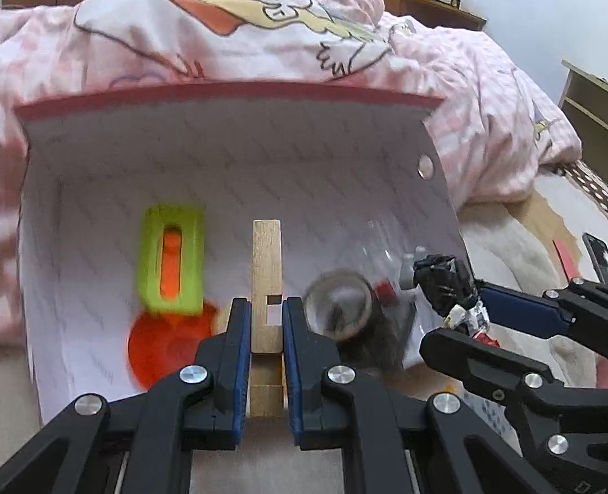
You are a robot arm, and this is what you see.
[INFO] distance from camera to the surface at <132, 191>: 8.4 inches
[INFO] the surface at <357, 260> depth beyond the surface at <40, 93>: 3.8 inches
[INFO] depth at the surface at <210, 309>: 8.0 inches
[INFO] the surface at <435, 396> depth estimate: 2.9 inches
